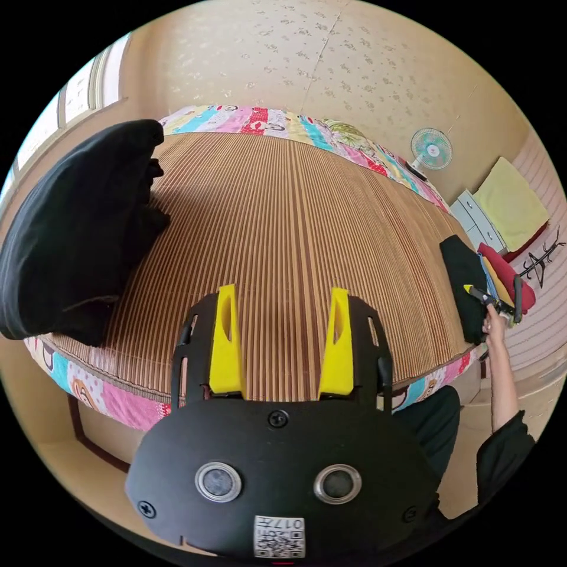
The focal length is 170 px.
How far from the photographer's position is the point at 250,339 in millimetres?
250

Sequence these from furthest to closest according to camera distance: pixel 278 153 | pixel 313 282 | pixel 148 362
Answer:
pixel 278 153 → pixel 313 282 → pixel 148 362

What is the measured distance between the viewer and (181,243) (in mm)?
286

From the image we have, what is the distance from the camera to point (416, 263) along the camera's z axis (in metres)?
0.462

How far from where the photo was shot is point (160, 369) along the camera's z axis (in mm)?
195

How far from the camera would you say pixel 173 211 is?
0.312 meters

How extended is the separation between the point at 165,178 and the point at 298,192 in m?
0.408

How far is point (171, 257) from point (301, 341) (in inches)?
11.29

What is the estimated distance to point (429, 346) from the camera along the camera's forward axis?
0.330 m

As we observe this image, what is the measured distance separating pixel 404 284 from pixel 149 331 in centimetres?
58.8

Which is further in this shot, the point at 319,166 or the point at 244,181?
the point at 319,166

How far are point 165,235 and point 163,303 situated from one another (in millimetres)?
153

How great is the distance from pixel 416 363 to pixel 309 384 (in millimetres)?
275

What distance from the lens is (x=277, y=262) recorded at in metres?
0.322

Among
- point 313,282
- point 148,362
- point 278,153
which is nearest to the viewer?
point 148,362

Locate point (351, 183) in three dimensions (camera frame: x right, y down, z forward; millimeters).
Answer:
(260, -421, 564)

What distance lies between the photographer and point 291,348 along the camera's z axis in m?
0.260

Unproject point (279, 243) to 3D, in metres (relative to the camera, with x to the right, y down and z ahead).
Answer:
(-0.016, -0.096, 0.342)

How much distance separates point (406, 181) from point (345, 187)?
84.0 centimetres

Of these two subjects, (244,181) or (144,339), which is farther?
(244,181)

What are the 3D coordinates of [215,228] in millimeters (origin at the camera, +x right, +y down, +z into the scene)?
(-150, -126, 318)

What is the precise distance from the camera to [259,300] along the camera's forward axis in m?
0.280

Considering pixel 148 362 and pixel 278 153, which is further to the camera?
pixel 278 153
